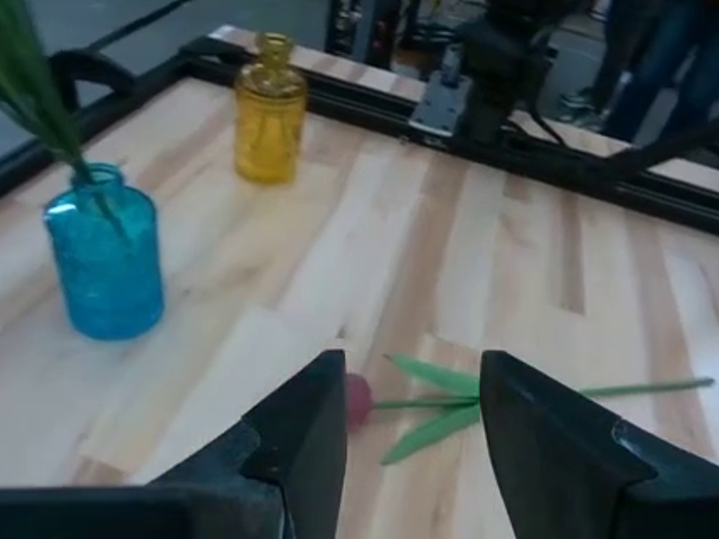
[request] Tell me the distance from the viewpoint to the spot at pixel [672, 438].
A) 22 cm B) 39 cm
[reply] B)
[request] Give me the range from the camera to the spot at pixel [420, 448].
A) 34 cm B) 17 cm C) 69 cm
[reply] A)
[request] I want to know how far the spot at pixel [495, 14] is from the camera.
A) 55 cm B) 109 cm
[reply] A)
